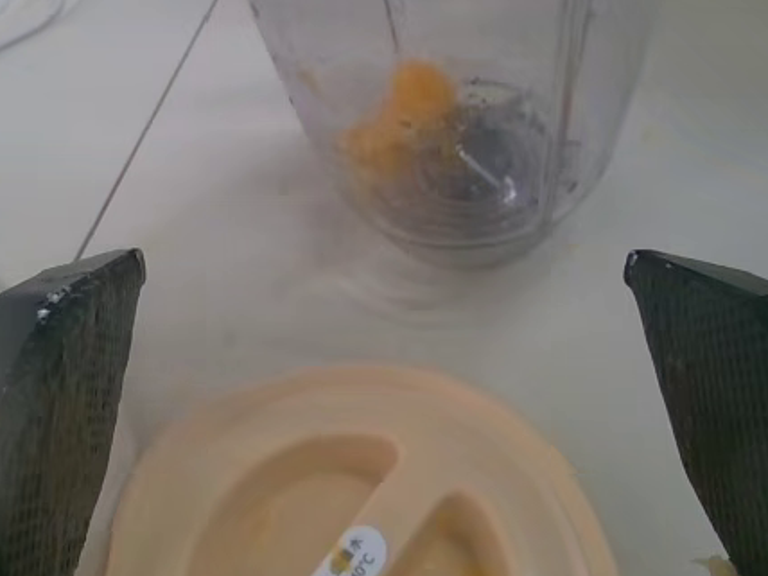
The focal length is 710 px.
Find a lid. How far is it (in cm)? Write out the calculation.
Location: (359, 530)
Opposite edges: (121, 506), (589, 506)
Size in the image = 589 − 121 = 468 px
True size ≈ 12.2 cm
Distance from the camera = focal length × true size ÷ size in the image = 710 × 12.2 ÷ 468 = 18.5 cm
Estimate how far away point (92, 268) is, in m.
0.08
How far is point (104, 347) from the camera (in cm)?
8.3
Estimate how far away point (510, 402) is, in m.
0.21
